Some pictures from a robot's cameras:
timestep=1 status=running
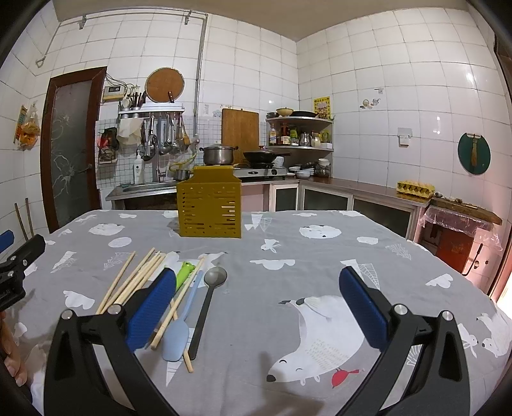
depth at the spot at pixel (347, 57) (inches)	60.3
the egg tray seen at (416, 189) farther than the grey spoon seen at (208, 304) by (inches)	33.9
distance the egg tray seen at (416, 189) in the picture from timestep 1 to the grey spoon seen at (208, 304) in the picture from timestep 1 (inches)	60.5
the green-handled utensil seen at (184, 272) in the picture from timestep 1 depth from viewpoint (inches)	11.3
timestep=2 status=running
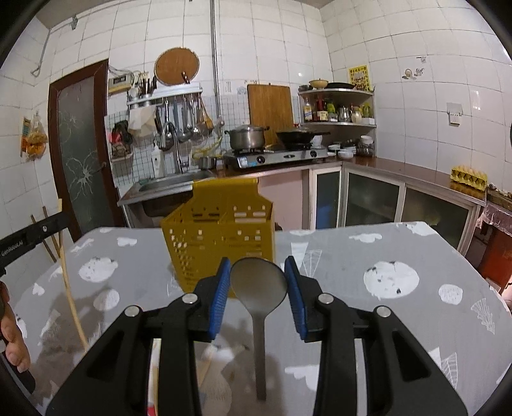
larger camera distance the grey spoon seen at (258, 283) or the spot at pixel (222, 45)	spot at pixel (222, 45)
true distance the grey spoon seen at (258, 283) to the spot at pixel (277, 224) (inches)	51.0
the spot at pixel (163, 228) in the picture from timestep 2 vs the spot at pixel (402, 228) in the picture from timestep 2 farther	spot at pixel (402, 228) in the picture from timestep 2
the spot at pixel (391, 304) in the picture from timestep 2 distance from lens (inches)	8.5
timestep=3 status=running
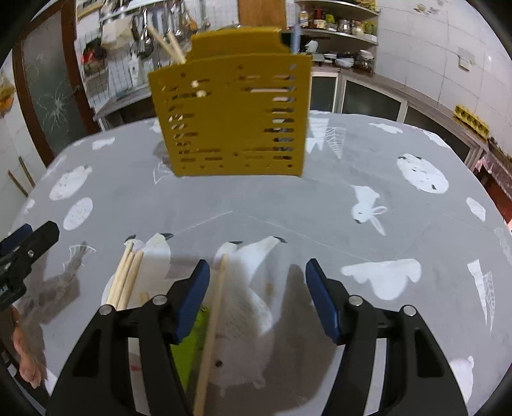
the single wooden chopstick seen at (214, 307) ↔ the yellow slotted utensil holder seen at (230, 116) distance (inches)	6.4
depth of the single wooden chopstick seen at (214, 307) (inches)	4.8
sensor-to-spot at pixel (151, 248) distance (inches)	6.2
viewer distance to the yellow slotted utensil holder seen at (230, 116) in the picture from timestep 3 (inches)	6.7
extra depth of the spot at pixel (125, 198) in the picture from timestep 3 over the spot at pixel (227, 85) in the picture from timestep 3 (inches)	2.1
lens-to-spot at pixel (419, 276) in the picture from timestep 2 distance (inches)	9.8
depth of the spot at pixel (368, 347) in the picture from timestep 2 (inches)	2.1
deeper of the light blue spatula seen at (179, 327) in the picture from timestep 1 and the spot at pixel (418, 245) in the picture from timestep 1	spot at pixel (418, 245) in the picture from timestep 1
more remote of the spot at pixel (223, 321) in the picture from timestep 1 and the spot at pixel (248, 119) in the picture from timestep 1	spot at pixel (248, 119) in the picture from timestep 1
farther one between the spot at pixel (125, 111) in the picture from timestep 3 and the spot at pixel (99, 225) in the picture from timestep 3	spot at pixel (125, 111) in the picture from timestep 3
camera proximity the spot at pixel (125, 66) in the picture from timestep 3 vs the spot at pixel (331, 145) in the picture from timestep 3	spot at pixel (331, 145) in the picture from timestep 3
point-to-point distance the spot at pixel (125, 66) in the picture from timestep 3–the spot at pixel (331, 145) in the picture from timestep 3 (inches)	58.3
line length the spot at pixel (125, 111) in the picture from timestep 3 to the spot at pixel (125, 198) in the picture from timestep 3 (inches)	35.8
